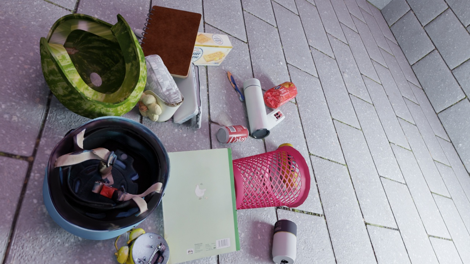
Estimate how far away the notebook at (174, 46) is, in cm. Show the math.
Opposite edges: (188, 11), (173, 76)
True size ~ 20.4 cm
Apparent size = sqrt((188 - 173)**2 + (76 - 11)**2) = 67 px
Focal length ~ 340 px
Depth = focal length * true size / apparent size = 340 * 20.4 / 67 = 103.5 cm
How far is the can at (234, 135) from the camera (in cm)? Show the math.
Opposite edges: (216, 135), (248, 132)
True size ~ 10.2 cm
Apparent size = sqrt((248 - 216)**2 + (135 - 132)**2) = 32 px
Depth = focal length * true size / apparent size = 340 * 10.2 / 32 = 108.4 cm
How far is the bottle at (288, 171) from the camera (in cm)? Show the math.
Opposite edges: (284, 143), (291, 190)
True size ~ 15.9 cm
Apparent size = sqrt((291 - 284)**2 + (190 - 143)**2) = 48 px
Depth = focal length * true size / apparent size = 340 * 15.9 / 48 = 112.6 cm
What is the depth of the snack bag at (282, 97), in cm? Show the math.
Opposite edges: (264, 103), (295, 85)
True size ~ 13.8 cm
Apparent size = sqrt((295 - 264)**2 + (103 - 85)**2) = 36 px
Depth = focal length * true size / apparent size = 340 * 13.8 / 36 = 130.3 cm
